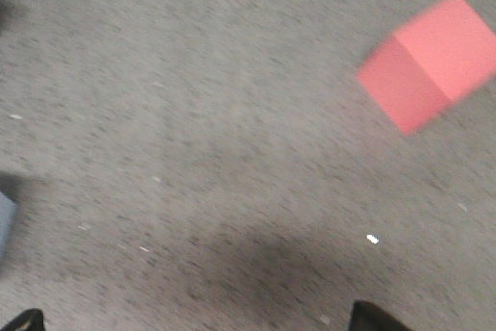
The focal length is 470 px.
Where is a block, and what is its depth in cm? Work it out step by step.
Pixel: (442, 54)
Endpoints: (405, 25), (459, 99)
Span in pixels = sqrt((459 - 405)^2 + (99 - 25)^2) = 92 px
Actual span ≈ 6.0 cm
Distance = focal length * actual span / span in pixels = 470 * 6.0 / 92 = 30.7 cm
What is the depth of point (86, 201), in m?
0.328
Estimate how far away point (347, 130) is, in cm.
36.0
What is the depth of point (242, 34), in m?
0.370
